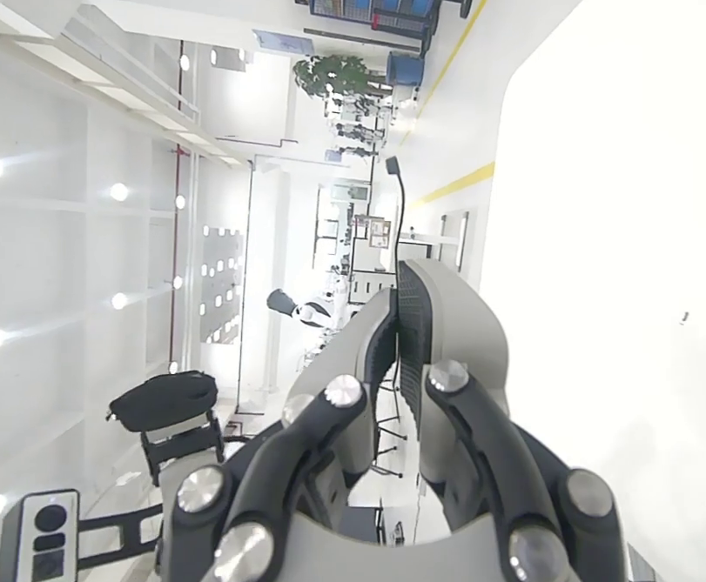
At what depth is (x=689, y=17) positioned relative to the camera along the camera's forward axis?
0.959 ft

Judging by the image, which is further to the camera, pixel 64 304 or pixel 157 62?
pixel 157 62

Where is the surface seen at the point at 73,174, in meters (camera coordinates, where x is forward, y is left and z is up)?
(5.425, 3.535, 1.511)

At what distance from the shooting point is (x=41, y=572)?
28.1 cm

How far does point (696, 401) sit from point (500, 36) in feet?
10.033

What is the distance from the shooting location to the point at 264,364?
757.9cm

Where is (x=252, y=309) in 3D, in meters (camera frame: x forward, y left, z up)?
(7.603, 1.821, -0.336)

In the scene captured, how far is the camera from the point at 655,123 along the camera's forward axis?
1.062ft

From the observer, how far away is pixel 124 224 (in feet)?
20.597

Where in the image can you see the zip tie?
(392, 165)

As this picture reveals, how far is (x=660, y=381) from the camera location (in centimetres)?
30.2

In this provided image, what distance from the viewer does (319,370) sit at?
0.099 metres

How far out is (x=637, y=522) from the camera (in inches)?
12.46

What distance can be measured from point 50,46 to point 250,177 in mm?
3245

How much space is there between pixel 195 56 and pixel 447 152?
217.77 inches

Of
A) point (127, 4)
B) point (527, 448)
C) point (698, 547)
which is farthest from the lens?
point (127, 4)

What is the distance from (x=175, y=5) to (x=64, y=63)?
59.25 inches

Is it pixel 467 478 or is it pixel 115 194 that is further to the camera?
pixel 115 194
